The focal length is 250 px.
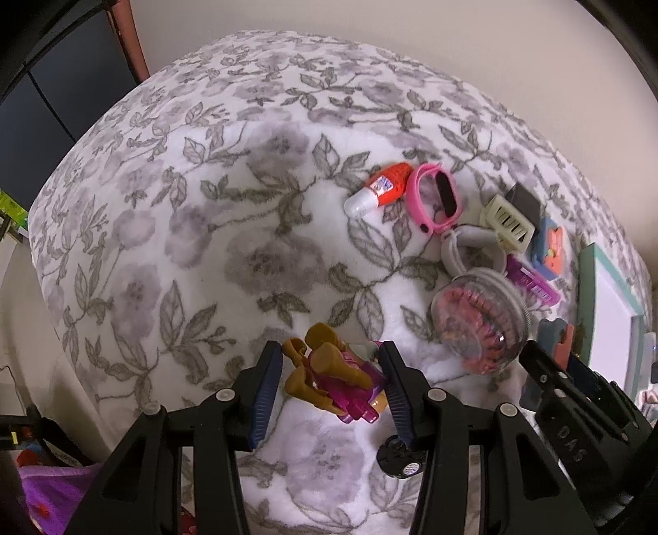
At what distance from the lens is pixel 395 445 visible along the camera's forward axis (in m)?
0.14

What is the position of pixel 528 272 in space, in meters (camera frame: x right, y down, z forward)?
(0.182, -0.010, 0.177)

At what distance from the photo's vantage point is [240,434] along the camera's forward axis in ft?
0.21

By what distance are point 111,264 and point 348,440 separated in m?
0.27

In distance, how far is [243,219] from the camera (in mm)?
199

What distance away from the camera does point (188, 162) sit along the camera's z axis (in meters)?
0.22

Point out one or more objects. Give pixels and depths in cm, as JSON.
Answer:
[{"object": "glue bottle", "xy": [380, 189], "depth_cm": 19.0}, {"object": "pink watch", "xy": [433, 197], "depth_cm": 21.3}, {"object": "small black wheel", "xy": [401, 458], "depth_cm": 12.8}]

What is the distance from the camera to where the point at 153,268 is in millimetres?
184

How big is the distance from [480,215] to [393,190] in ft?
0.32

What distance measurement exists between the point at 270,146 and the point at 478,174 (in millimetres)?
220

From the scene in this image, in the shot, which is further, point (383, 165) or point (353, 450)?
point (383, 165)

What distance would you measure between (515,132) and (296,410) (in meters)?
0.47

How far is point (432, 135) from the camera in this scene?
9.55 inches

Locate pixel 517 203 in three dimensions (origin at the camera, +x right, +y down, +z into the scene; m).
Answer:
(0.182, -0.076, 0.185)

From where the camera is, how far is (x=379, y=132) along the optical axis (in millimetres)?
237

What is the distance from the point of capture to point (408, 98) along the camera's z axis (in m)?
0.27

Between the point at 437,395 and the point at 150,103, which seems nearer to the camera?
the point at 437,395

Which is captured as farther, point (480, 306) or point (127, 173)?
point (127, 173)
